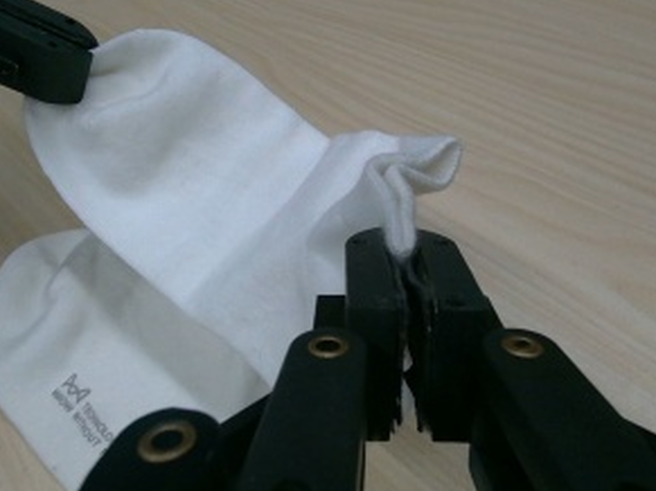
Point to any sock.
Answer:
(215, 183)
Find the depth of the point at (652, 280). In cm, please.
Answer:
About 18.2 centimeters
